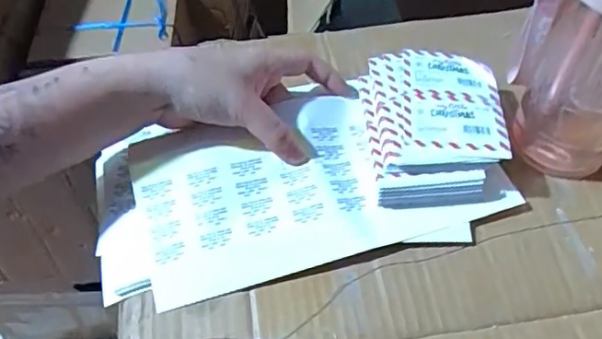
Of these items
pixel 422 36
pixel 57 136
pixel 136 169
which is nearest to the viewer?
pixel 57 136

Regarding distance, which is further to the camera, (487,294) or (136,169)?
(136,169)

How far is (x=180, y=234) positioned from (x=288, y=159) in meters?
0.094

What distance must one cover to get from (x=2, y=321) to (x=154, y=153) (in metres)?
0.823

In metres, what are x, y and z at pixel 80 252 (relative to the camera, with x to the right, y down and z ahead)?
(-0.296, 0.112, 0.765)

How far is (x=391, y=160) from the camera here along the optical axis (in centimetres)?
39.2

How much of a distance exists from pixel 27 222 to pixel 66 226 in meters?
0.046

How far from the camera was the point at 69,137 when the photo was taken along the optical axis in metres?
0.382

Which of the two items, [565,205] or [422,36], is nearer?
[565,205]

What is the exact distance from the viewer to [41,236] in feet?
2.392

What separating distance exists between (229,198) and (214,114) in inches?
2.37

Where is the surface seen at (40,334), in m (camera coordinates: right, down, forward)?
(-0.525, 0.332, 1.146)

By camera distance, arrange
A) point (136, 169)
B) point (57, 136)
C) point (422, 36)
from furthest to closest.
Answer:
point (422, 36)
point (136, 169)
point (57, 136)

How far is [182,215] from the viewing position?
402 millimetres

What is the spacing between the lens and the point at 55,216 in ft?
2.299

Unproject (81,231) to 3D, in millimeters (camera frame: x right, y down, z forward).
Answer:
(-282, 80, 732)

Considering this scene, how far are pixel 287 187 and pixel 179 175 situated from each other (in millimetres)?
79

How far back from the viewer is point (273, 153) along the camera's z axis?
422 millimetres

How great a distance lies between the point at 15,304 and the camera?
3.178 feet

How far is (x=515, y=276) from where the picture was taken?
1.263 ft

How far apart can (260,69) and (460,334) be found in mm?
231

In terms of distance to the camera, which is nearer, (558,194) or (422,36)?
(558,194)

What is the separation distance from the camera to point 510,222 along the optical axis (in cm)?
40.1
